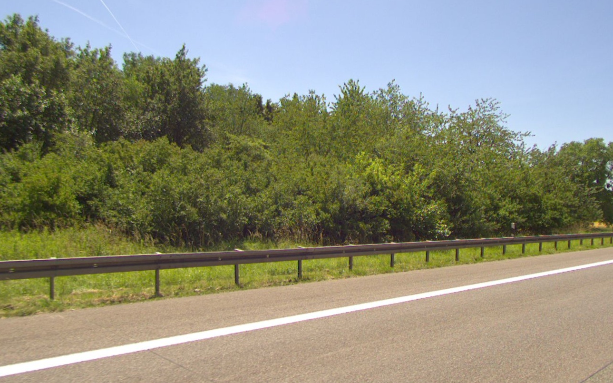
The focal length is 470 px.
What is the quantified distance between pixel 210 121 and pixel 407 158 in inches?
516

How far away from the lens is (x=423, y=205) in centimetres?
2421

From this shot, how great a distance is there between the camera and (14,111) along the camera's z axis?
23.3 meters

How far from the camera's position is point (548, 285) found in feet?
35.3

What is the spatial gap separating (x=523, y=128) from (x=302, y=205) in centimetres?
2699

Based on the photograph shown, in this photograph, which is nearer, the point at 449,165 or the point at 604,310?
the point at 604,310

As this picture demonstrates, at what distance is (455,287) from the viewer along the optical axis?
10.6 m

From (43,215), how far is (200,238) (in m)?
4.89

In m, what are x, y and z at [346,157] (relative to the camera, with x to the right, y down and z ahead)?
(2.41, -1.96, 28.80)

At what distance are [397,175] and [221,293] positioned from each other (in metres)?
16.4

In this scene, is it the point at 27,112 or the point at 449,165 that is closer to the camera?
the point at 27,112

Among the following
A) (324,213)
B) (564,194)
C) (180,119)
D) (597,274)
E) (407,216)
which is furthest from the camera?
(564,194)

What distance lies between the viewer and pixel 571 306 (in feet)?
26.7

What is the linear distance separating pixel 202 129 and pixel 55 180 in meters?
15.1

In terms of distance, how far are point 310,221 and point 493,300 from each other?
36.9ft

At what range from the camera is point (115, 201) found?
16008 millimetres

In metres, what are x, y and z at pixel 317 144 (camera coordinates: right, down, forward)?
(0.69, -2.93, 30.82)

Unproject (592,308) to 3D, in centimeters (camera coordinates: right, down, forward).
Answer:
(474, 187, 797)

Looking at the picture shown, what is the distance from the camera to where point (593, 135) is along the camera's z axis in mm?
53570

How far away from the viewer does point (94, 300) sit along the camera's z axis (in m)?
8.25

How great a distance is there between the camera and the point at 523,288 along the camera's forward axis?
1019 cm

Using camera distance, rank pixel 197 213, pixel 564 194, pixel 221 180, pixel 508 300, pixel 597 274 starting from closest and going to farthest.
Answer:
pixel 508 300 < pixel 597 274 < pixel 197 213 < pixel 221 180 < pixel 564 194

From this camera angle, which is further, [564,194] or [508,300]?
[564,194]
